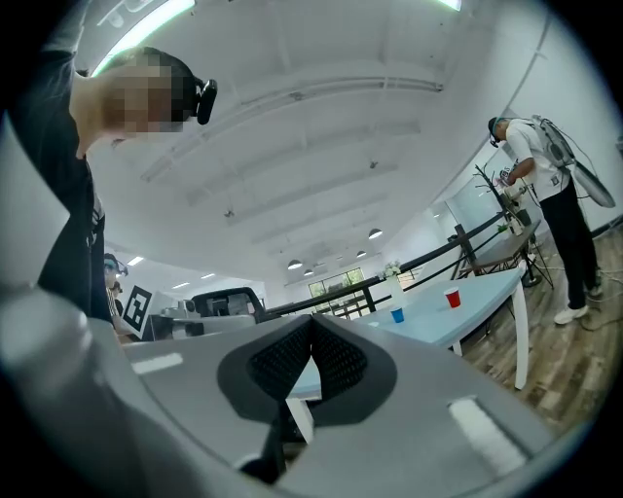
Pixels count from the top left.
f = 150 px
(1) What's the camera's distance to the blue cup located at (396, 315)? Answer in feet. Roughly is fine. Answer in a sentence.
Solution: The camera is 2 feet from the blue cup located at (396, 315).
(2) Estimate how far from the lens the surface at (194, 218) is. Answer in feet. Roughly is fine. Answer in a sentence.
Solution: The camera is 10 feet from the surface at (194, 218).
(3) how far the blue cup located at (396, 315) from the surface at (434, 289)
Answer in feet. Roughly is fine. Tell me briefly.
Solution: Just about 2 feet.
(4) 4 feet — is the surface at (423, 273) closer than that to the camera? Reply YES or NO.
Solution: NO
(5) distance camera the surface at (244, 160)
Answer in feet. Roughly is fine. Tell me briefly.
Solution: Approximately 8 feet.
